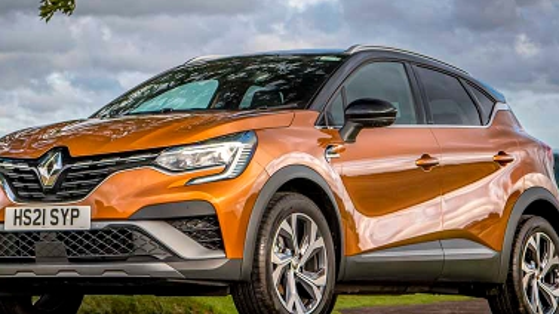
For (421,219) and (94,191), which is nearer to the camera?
(94,191)

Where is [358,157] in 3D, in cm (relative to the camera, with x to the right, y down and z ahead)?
(58, 1, 896)

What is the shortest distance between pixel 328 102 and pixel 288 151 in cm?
88

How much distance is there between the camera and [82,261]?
7971 mm

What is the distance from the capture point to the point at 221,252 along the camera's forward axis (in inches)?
308

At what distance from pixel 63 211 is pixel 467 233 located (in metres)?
3.68

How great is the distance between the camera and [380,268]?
9.12 meters

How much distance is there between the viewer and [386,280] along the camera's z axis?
9263 millimetres

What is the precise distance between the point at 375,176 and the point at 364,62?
1059 millimetres

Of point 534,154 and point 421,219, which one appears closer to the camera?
point 421,219

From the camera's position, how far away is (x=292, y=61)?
967 centimetres

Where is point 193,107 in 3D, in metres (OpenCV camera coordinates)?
(-0.68, -0.39, 9.31)

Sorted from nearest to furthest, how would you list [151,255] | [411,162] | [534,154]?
[151,255]
[411,162]
[534,154]

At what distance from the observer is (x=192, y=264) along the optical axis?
7.79 m

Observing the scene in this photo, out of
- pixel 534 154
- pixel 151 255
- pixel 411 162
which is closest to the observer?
pixel 151 255

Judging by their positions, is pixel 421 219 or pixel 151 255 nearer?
pixel 151 255

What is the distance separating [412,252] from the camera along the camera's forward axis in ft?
30.9

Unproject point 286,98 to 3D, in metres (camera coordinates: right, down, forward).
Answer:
(0.05, -0.44, 9.01)

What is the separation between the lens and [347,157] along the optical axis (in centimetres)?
887

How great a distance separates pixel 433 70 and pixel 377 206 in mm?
2035

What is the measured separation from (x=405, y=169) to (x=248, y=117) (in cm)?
169

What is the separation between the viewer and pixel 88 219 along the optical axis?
7.85m

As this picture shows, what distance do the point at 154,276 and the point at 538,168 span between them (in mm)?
4757
